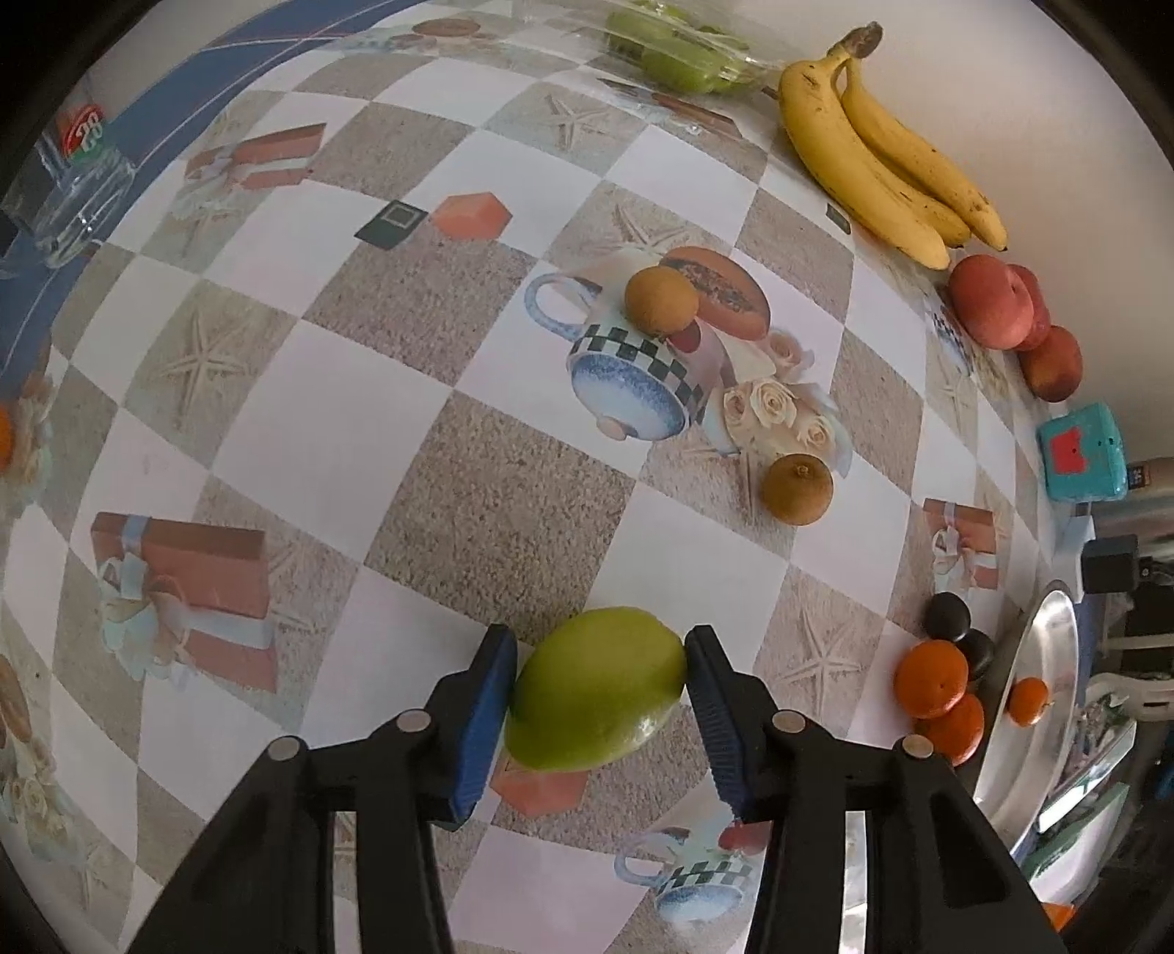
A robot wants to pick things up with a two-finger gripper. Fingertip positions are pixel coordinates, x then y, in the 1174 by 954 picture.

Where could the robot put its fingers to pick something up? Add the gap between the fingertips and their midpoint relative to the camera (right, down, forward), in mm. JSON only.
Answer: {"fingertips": [[599, 275], [707, 349]], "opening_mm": 48, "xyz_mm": [22, -75, 152]}

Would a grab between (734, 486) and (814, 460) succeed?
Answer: Yes

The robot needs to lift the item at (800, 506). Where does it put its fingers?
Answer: [[768, 430], [801, 556]]

